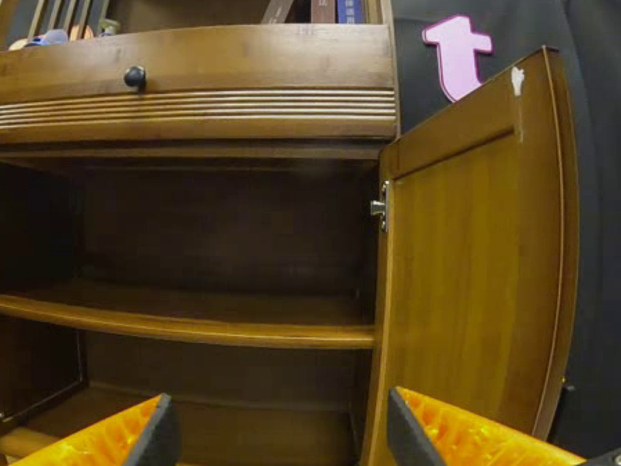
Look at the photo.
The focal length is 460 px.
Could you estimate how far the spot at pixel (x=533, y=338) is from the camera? About 18.9 cm
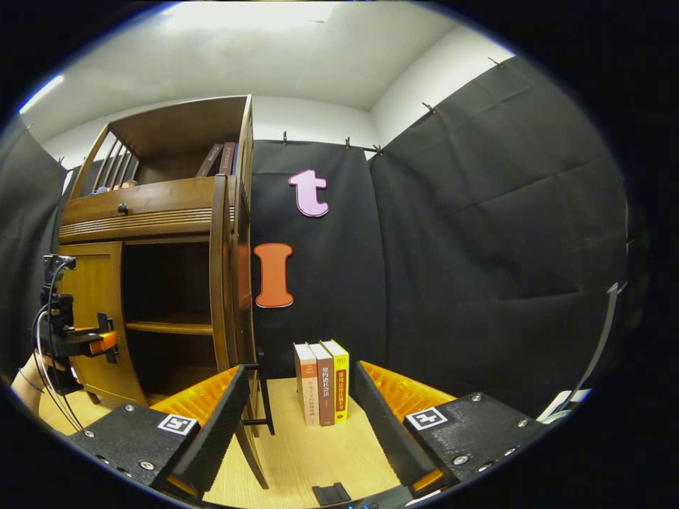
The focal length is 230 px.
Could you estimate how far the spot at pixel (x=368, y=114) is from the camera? About 235.0 cm
